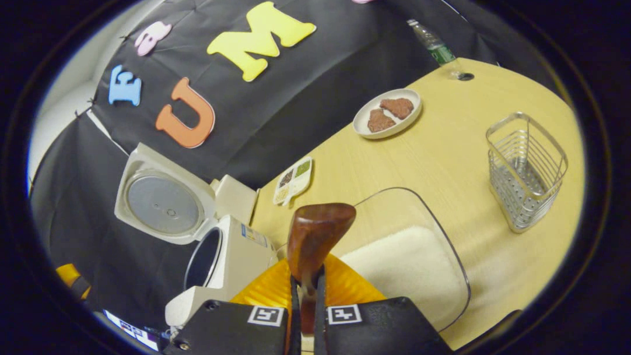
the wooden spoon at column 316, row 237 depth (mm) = 80
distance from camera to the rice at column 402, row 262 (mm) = 203
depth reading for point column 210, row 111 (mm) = 631
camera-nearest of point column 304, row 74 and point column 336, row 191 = point column 336, row 191
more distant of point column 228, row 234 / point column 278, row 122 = point column 278, row 122
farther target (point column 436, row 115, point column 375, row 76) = point column 375, row 76
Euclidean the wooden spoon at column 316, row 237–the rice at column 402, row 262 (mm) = 192
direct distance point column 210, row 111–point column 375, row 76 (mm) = 647
